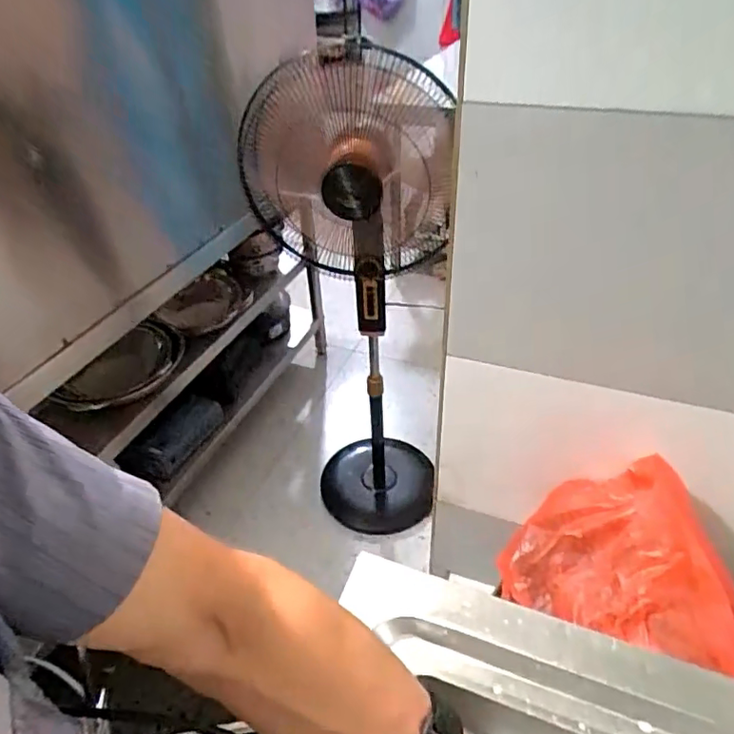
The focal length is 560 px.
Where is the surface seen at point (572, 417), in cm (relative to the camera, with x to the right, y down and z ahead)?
(38.0, 9.4, 102.5)

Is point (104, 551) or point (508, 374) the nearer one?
point (104, 551)

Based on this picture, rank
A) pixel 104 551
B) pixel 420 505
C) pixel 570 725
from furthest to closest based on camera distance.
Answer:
pixel 420 505
pixel 570 725
pixel 104 551

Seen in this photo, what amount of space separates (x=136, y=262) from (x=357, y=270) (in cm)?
51.3

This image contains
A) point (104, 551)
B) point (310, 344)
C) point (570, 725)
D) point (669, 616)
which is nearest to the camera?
point (104, 551)

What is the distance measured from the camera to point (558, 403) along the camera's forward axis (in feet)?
3.321

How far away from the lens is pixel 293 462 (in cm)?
200.2

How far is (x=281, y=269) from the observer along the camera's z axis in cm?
211.1

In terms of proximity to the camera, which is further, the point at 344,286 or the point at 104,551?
the point at 344,286

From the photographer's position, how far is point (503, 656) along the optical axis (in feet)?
1.455

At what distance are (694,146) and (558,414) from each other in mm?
492

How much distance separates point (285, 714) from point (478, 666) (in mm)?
194

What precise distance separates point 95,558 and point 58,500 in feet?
0.099

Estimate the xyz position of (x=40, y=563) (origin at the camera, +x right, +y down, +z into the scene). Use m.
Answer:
(-0.135, 0.081, 0.230)

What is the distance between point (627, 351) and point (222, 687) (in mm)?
1071

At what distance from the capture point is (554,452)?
1.095 m

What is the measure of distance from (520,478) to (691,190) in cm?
62.4

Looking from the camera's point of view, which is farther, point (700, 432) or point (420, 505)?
point (420, 505)

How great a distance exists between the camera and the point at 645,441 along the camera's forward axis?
101.4 cm

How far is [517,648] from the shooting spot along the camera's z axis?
445mm

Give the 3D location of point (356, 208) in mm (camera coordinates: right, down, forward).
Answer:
(-20, -295, 1035)

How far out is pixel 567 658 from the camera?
0.436 m

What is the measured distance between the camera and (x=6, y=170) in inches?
48.61
